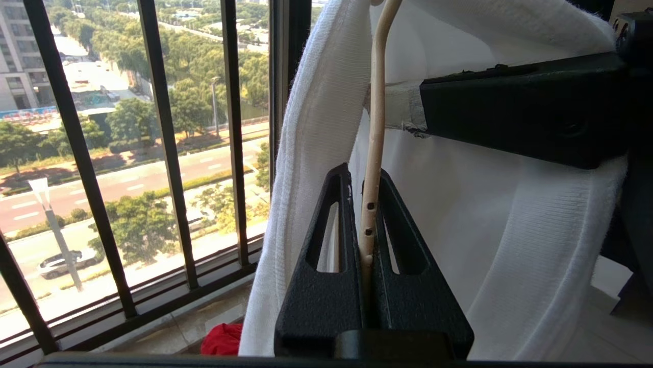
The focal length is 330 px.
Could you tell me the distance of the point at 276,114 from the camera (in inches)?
28.54

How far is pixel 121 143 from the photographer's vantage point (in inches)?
20.73

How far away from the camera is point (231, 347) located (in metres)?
0.566

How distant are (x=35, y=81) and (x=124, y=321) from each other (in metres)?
0.455

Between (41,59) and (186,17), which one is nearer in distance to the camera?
(41,59)

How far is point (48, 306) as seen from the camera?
0.567 meters

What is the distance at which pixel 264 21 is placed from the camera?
1.983 feet

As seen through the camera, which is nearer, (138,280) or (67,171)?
(67,171)

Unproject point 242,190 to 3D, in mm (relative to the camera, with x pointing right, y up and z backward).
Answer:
(-179, -4, -702)

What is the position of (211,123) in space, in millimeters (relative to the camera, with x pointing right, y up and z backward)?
(-215, 120, -619)

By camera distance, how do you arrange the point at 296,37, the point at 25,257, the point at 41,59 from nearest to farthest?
the point at 41,59
the point at 25,257
the point at 296,37

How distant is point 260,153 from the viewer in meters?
0.741

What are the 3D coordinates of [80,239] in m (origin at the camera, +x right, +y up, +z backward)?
(-0.412, -0.085, -0.549)

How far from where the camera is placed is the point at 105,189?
53.9 cm

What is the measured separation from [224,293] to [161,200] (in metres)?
0.297

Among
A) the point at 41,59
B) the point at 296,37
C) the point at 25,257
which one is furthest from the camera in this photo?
the point at 296,37

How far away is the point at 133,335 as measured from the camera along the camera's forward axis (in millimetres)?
679

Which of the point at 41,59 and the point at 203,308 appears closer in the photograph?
the point at 41,59

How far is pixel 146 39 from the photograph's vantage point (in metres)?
0.479

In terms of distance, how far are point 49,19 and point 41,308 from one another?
1.520 ft

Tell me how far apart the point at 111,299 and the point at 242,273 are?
26.5 cm

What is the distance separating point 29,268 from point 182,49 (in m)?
0.421

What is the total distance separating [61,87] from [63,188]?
0.508 ft
